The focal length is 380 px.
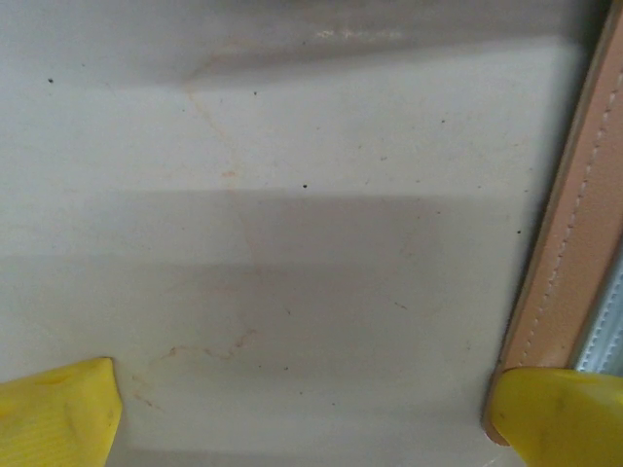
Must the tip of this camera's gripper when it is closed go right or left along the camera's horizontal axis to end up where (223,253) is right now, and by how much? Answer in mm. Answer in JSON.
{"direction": "left", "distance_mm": 18}

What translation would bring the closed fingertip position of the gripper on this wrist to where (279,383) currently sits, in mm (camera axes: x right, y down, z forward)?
(-8, -3, -12)

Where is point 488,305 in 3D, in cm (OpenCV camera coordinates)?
(3.3, 1.4, 7.2)

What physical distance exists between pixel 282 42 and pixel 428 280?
48 millimetres

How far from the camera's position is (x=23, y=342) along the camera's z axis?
8.2cm

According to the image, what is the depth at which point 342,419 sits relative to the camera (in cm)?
8.4

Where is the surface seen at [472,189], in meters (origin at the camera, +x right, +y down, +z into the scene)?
(0.027, -0.007, 0.064)

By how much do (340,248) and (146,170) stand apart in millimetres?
37

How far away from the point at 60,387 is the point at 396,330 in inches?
2.62

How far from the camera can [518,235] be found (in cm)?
6.6

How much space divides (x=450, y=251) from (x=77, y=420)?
8.0cm

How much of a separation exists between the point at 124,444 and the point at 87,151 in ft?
0.230

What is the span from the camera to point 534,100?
58 mm

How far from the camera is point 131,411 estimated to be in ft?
0.286

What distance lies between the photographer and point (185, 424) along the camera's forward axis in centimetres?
8.8

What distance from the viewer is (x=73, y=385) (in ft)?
0.249

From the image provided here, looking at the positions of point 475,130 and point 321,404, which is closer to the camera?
point 475,130

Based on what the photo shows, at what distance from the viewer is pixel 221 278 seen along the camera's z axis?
0.240 feet

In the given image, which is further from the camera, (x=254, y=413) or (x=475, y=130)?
(x=254, y=413)

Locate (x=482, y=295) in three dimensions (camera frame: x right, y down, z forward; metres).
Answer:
(0.032, 0.012, 0.071)

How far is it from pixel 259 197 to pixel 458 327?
0.149ft

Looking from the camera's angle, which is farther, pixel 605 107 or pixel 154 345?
pixel 154 345

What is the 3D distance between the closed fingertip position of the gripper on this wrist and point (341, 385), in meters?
0.014

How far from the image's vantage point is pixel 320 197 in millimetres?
66
